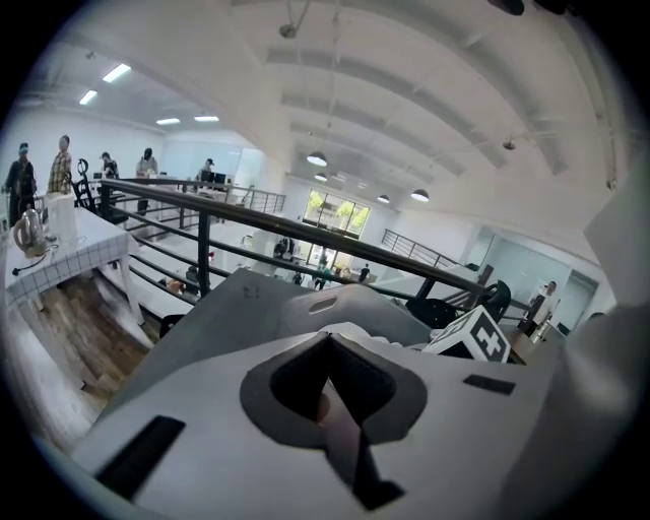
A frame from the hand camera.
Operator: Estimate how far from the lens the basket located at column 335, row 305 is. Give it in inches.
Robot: 12.9 in
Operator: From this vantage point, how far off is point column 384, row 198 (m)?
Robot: 6.154 m
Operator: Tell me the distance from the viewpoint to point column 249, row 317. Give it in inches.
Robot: 17.4 in
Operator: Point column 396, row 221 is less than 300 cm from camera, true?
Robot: no
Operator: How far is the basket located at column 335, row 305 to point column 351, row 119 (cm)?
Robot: 465.4 cm
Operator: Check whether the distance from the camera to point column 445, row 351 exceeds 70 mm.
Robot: yes
